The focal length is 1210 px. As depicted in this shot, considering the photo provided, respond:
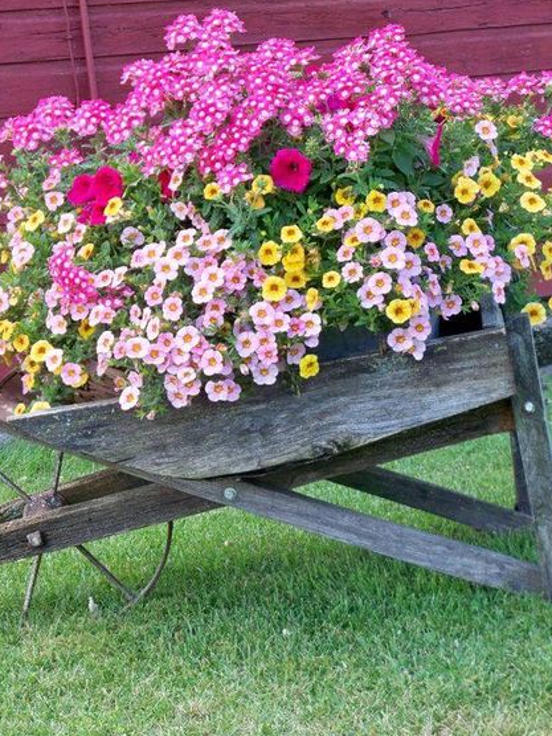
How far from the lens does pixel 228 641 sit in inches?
120

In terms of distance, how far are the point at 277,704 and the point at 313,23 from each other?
3.74 metres

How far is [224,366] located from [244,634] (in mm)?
799

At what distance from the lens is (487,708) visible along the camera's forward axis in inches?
101

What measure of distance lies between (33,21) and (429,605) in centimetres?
327

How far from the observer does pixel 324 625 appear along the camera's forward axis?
3.07 m

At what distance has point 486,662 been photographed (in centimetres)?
275

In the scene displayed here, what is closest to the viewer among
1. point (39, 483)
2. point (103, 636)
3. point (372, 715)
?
point (372, 715)

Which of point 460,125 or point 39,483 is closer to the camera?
point 460,125

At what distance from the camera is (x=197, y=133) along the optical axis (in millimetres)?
2729

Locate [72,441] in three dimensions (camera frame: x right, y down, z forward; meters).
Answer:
(-0.47, 0.17, 2.75)

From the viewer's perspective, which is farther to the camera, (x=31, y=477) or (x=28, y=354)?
(x=31, y=477)

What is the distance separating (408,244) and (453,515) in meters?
1.08

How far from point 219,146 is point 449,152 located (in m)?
0.55

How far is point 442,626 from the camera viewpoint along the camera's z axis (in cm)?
296

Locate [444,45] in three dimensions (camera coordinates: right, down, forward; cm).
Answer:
(82, -157, 586)

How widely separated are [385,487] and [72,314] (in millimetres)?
1114

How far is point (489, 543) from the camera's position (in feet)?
11.5

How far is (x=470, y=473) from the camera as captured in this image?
180 inches

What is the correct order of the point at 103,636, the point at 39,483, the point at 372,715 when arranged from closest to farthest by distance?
the point at 372,715, the point at 103,636, the point at 39,483

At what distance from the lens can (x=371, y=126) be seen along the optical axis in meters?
2.65

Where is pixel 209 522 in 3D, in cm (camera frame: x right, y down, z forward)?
(-23, 54, 419)

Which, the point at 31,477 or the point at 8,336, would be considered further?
the point at 31,477
